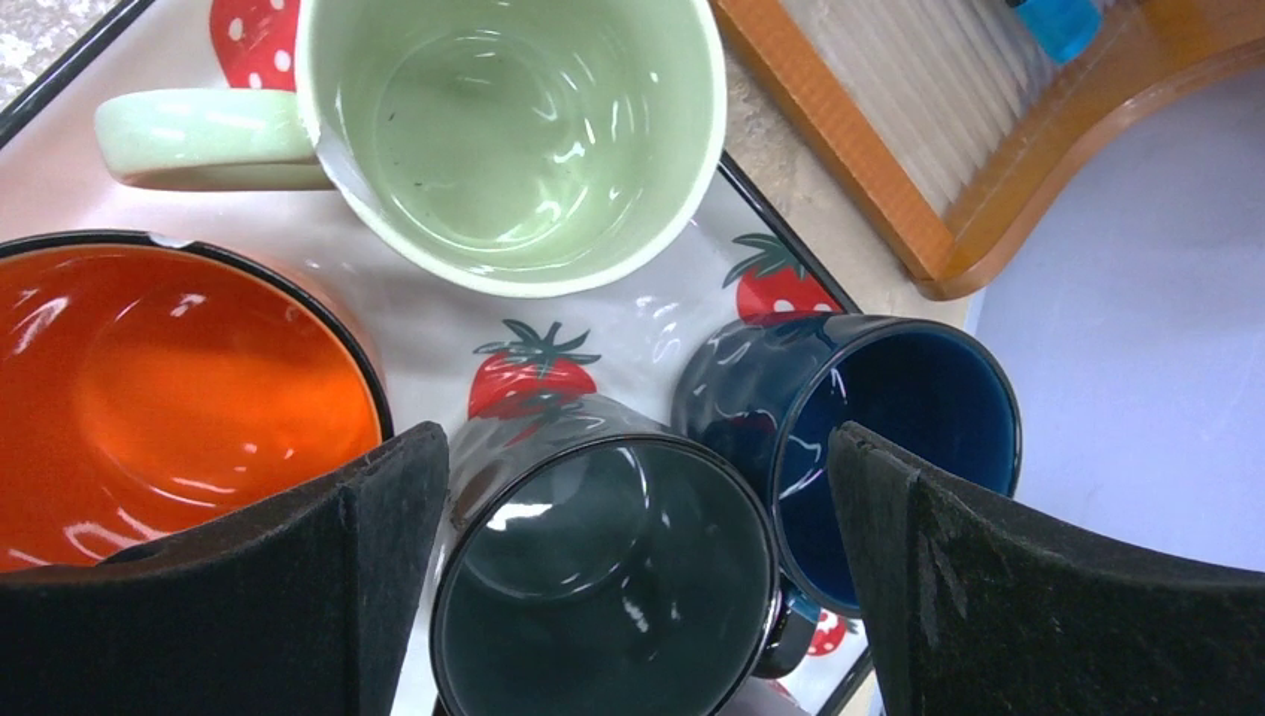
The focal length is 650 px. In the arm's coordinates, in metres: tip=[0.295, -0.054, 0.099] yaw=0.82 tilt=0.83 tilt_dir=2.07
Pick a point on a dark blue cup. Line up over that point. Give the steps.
Dark blue cup: pixel (788, 376)
Going straight down, the gripper lands at: (629, 429)
Offset right in the image ~ 0.050 m
Offset up in the image ~ 0.008 m
Image right, in the arm's axes = (cos(yaw), sin(yaw)) = (cos(0.82), sin(0.82)) = (0.682, 0.731)
Image up, in the arm's axes = (-sin(yaw), cos(yaw)) = (-0.731, 0.682)
Move = offset right * image right + offset up * image up = 0.050 * (0.682, 0.731) + 0.008 * (-0.731, 0.682) = (0.028, 0.042) m
Goal = tip + move = (0.295, -0.054) + (0.028, 0.042) = (0.323, -0.012) m
Length of the move = sqrt(0.028**2 + 0.042**2) = 0.050 m
Lined up already (within 0.02 m)? 0.050 >= 0.02, so no
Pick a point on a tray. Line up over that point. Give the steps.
Tray: pixel (639, 321)
Going straight down, the gripper lands at: (629, 429)
Offset right in the image ~ 0.030 m
Offset up in the image ~ 0.021 m
Image right, in the arm's axes = (cos(yaw), sin(yaw)) = (cos(0.82), sin(0.82)) = (0.682, 0.731)
Image up, in the arm's axes = (-sin(yaw), cos(yaw)) = (-0.731, 0.682)
Move = offset right * image right + offset up * image up = 0.030 * (0.682, 0.731) + 0.021 * (-0.731, 0.682) = (0.005, 0.036) m
Goal = tip + move = (0.295, -0.054) + (0.005, 0.036) = (0.300, -0.018) m
Length of the move = sqrt(0.005**2 + 0.036**2) = 0.036 m
Lined up already (within 0.02 m)? 0.036 >= 0.02, so no
